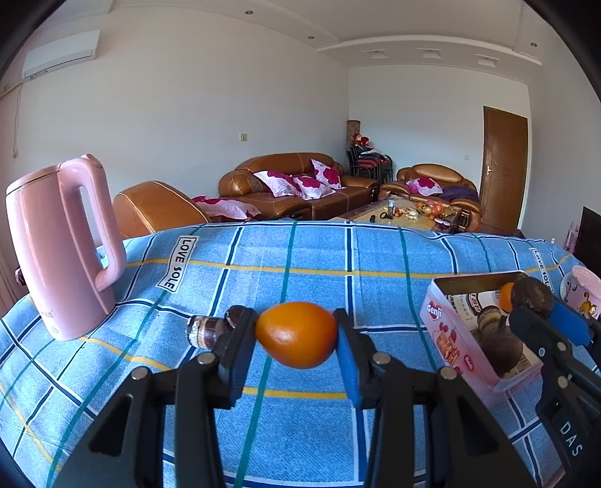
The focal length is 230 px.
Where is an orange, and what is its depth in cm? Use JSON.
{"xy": [297, 332], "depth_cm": 9.6}
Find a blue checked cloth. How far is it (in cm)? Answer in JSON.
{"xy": [311, 439], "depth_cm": 12.2}
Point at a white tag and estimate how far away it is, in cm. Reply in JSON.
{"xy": [169, 282], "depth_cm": 28.1}
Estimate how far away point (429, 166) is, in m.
3.055
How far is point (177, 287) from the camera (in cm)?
27.4
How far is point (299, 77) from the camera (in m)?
2.647
